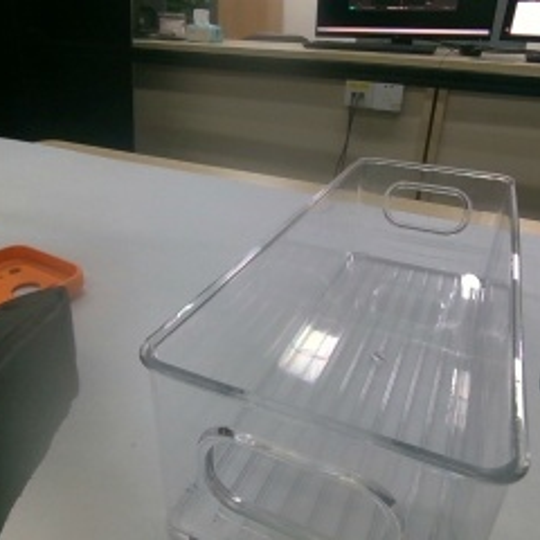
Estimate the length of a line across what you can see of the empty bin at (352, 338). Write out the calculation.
Real size ≈ 10.7 cm
Opposite edges: (140, 348), (520, 348)
Size in the image = 520 - 140 = 380 px
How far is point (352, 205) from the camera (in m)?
0.336
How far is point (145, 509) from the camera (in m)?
0.174
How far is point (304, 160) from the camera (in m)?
1.617
